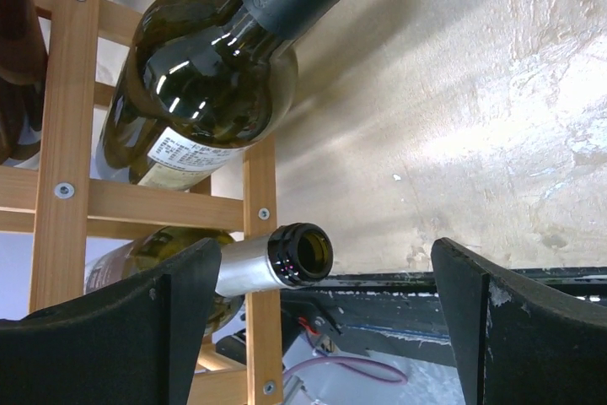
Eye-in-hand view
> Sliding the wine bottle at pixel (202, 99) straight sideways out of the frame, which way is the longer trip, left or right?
Right
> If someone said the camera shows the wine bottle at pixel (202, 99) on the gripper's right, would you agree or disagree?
Disagree
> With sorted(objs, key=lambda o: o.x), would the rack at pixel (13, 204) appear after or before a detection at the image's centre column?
Before
